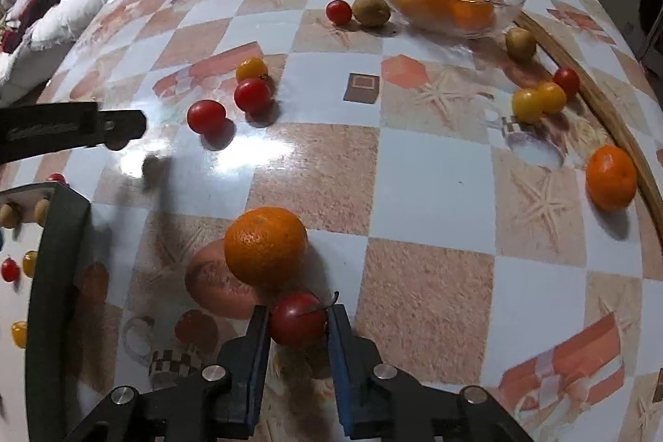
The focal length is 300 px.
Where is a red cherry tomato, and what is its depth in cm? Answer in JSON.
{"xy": [297, 318], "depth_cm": 11.4}
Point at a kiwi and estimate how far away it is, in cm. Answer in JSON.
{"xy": [371, 10], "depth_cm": 16.4}
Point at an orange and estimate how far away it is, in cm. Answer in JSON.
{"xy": [265, 246], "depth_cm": 11.9}
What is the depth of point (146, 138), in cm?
19.3
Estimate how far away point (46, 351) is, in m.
0.143
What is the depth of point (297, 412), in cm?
12.6
